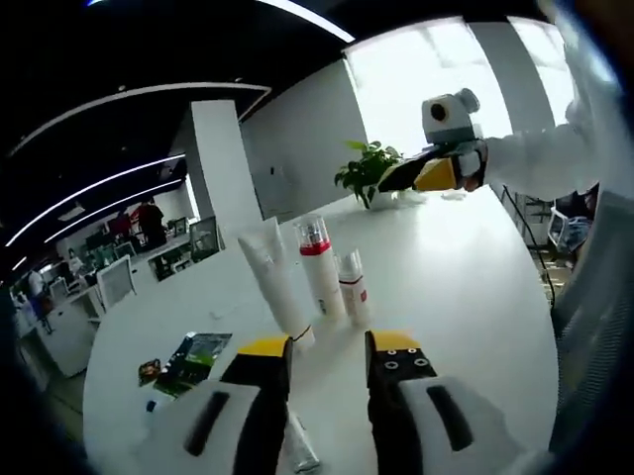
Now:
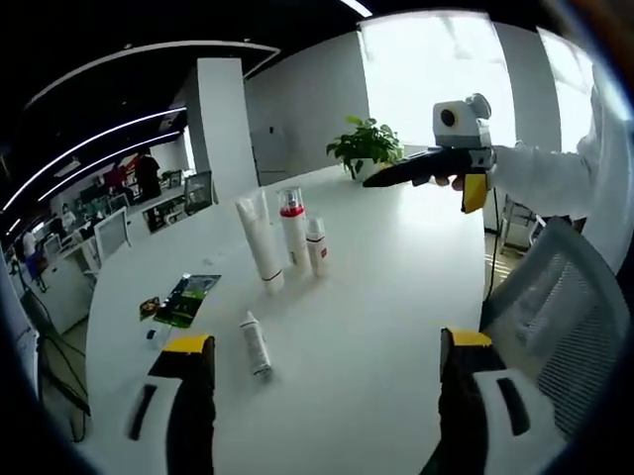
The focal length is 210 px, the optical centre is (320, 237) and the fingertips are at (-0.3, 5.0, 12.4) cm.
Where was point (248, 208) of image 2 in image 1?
[256, 244]
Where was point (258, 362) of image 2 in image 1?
[299, 458]
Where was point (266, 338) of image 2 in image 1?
[304, 424]
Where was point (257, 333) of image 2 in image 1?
[291, 421]
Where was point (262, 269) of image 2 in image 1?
[284, 325]
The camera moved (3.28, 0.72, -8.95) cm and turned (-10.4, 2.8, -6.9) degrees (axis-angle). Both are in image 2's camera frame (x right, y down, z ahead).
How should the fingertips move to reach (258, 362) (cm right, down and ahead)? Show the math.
Match in image 1: (299, 458)
Lens distortion: too large to triangulate
Depth by eye ≈ 21.8 cm
Right of the camera ≈ -7.8 cm
Down from the camera ≈ 15.5 cm
From the fingertips = (right, down, depth) − fingertips = (-7.8, 15.5, 21.8) − (-0.3, 5.0, 12.4) = (-7.5, 10.5, 9.4) cm
Would closing now pinch that exact spot? no
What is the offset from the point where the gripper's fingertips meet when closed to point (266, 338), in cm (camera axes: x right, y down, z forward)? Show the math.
Match in image 1: (304, 424)
Lens distortion: too large to triangulate
Depth by eye ≈ 27.8 cm
Right of the camera ≈ -8.1 cm
Down from the camera ≈ 15.0 cm
From the fingertips = (right, down, depth) − fingertips = (-8.1, 15.0, 27.8) − (-0.3, 5.0, 12.4) = (-7.8, 10.0, 15.4) cm
Would closing now pinch that exact spot? no
